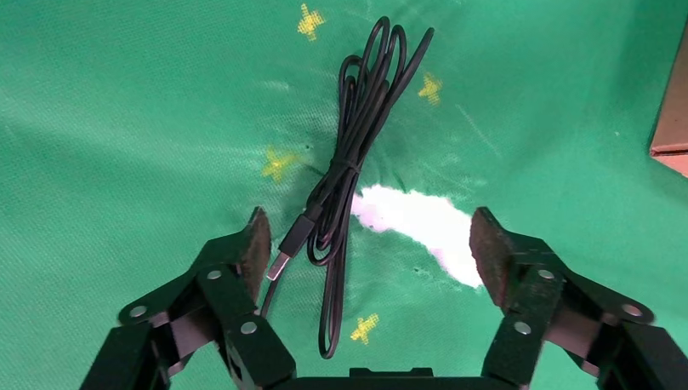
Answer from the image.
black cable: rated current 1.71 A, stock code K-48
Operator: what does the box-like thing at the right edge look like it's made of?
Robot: It looks like it's made of brown cardboard.
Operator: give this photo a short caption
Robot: bundled black cable between gripper jaws
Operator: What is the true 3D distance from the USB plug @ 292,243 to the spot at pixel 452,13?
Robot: around 6 inches
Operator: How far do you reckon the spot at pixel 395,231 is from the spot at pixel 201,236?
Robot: around 4 inches
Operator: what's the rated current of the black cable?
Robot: 1.71 A
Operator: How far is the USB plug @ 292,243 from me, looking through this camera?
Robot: around 7 inches
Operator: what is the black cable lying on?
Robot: a green sheet with yellow marks
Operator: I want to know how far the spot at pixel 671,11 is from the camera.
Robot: around 9 inches
